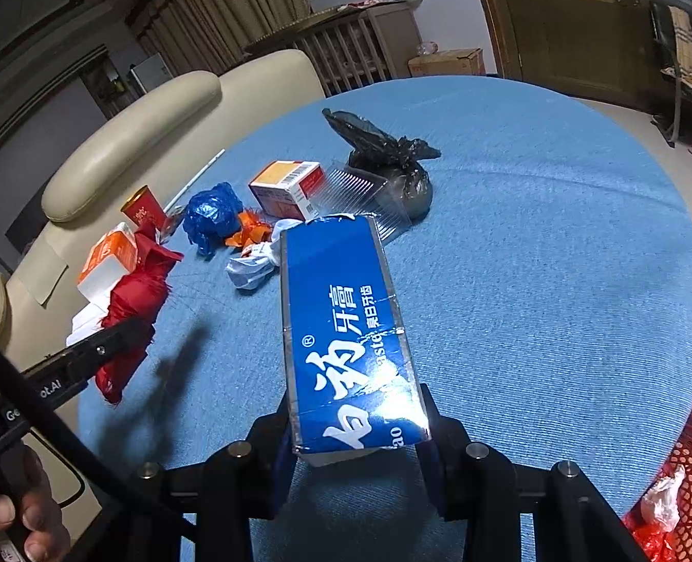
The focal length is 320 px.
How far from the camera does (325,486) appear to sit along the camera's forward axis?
0.146 m

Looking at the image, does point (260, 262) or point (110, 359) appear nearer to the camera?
point (110, 359)

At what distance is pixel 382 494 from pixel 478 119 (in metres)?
0.425

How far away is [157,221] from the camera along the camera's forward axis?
0.496m

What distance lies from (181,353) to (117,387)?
3.90 inches

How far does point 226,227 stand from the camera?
13.12 inches

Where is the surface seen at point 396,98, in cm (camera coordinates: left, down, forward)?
(-9.1, -33.9, 51.2)

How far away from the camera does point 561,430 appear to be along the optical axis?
0.389 feet

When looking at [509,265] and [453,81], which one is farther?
[453,81]

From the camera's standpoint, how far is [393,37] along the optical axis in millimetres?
1627

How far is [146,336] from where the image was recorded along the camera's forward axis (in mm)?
172

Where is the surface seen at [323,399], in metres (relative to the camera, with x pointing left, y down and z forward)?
(0.007, 0.035, 0.089)

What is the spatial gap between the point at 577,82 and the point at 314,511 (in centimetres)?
276.5

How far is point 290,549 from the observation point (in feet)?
0.412

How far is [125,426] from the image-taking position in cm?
23.0

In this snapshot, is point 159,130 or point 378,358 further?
point 159,130

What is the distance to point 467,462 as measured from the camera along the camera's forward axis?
2.71 inches

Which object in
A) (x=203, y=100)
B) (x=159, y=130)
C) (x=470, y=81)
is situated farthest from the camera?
(x=203, y=100)

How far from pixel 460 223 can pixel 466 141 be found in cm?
15.4

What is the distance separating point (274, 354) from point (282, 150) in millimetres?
413

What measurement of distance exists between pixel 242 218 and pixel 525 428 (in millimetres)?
308

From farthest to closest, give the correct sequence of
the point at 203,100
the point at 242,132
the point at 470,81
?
the point at 242,132
the point at 203,100
the point at 470,81

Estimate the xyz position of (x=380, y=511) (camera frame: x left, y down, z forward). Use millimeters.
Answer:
(-17, 115, 128)
